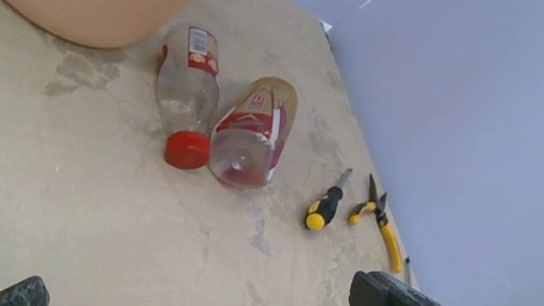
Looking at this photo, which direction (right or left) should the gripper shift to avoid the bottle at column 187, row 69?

right

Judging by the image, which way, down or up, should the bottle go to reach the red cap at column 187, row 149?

down

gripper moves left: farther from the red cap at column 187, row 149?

no

